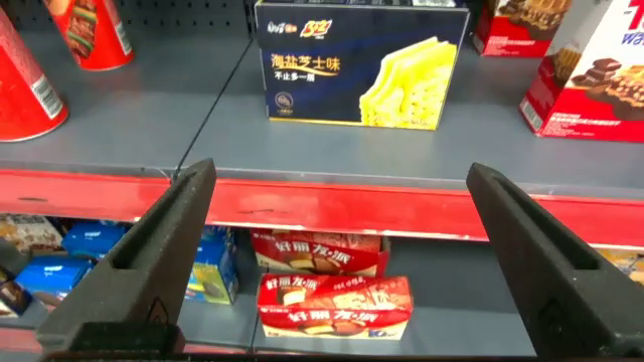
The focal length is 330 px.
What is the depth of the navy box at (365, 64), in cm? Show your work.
Physical span ≈ 16.1 cm
Edges: (263, 64), (454, 64)
Span in the image = 454 - 263 = 191 px
Distance = focal length * physical span / span in the image = 330 * 16.1 / 191 = 27.8 cm
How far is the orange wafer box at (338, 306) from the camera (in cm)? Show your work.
Physical span ≈ 23.8 cm
Edges: (257, 305), (411, 308)
Span in the image = sqrt((411 - 257)^2 + (308 - 305)^2) = 154 px
Distance = focal length * physical span / span in the image = 330 * 23.8 / 154 = 51.0 cm
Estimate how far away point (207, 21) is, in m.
0.47
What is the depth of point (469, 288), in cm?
64.0
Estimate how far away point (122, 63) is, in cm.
41.6
